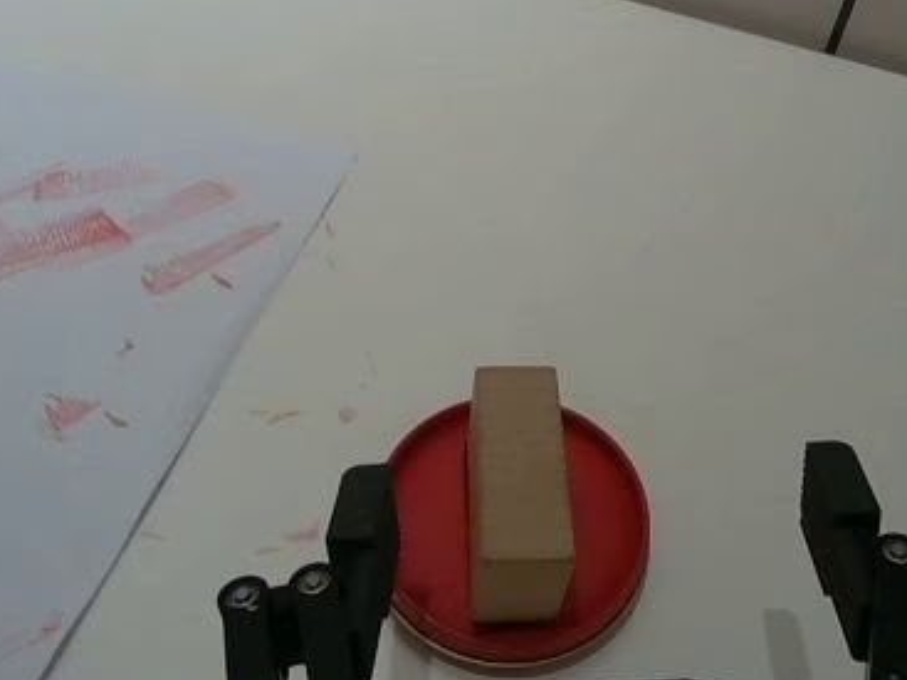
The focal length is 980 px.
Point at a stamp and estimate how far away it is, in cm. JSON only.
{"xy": [520, 490], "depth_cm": 19.4}
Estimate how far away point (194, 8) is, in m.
0.351
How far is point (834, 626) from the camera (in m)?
0.237
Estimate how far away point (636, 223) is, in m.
0.316
